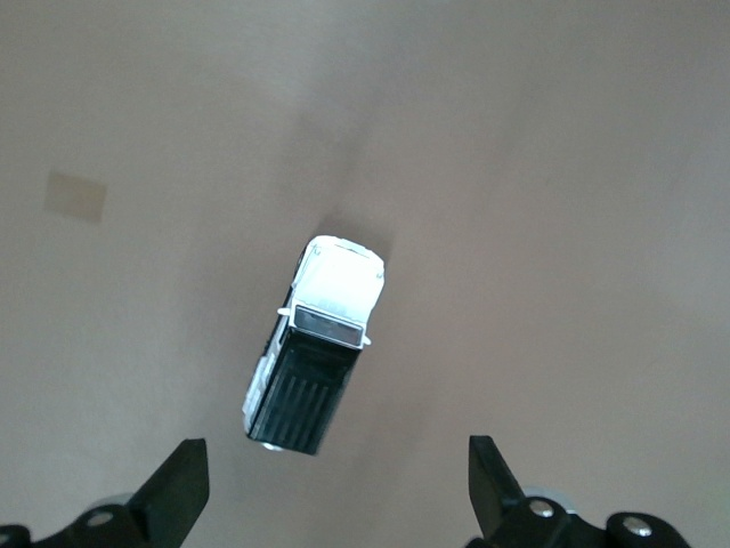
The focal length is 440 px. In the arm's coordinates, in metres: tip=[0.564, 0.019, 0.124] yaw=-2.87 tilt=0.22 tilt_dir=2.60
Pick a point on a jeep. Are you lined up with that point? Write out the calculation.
Jeep: pixel (314, 348)
Spot straight below the gripper: (325, 350)
Gap right in the picture ≈ -0.006 m
Gap up in the picture ≈ 0.002 m
Picture right, in the arm's axes = (cos(yaw), sin(yaw)) = (cos(-2.87), sin(-2.87)) = (-0.963, -0.268)
Picture up, in the arm's axes = (-sin(yaw), cos(yaw)) = (0.268, -0.963)
Move = gap right × picture right + gap up × picture up = -0.006 × (-0.963, -0.268) + 0.002 × (0.268, -0.963) = (0.006, 0.000) m
New position = tip + move = (0.564, 0.019) + (0.006, 0.000) = (0.570, 0.019) m
Distance to move = √(0.006² + 0.000²) = 0.006 m
Lined up (within 0.02 m)? 0.006 < 0.02, so yes
